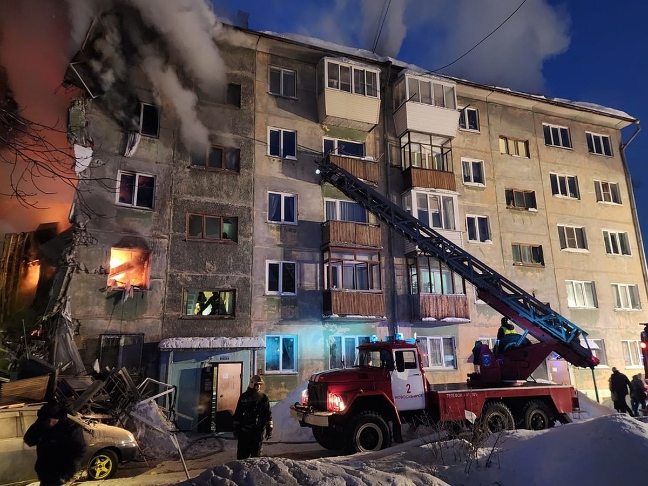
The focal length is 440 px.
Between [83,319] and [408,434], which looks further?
[83,319]

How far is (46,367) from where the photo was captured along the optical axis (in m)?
12.0

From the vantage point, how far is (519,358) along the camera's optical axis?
1290 cm

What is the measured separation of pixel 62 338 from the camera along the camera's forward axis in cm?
1440

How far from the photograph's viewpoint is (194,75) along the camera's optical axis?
1931 cm

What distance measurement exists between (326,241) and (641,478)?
1462 cm

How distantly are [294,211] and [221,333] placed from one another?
6.23 m

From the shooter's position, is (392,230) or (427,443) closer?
(427,443)

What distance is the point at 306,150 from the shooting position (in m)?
21.0

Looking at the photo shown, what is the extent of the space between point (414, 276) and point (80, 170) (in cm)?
1496

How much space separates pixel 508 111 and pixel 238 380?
69.6 ft

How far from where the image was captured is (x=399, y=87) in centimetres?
2306

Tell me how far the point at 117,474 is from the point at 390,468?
21.0 feet

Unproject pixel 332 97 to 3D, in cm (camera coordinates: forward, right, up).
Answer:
(2105, 40, 690)

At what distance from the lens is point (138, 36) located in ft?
57.6

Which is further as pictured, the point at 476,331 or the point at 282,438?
the point at 476,331

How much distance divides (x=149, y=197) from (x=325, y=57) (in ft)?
34.8

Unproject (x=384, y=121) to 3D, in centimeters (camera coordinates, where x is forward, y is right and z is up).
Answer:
(2294, 311, 626)

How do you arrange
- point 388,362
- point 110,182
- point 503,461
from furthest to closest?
point 110,182, point 388,362, point 503,461

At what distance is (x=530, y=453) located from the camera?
734 centimetres

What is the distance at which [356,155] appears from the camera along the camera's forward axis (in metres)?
22.0

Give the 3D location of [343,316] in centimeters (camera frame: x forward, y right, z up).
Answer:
(1869, 81, -308)

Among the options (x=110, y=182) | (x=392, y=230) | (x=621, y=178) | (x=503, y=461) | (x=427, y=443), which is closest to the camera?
(x=503, y=461)
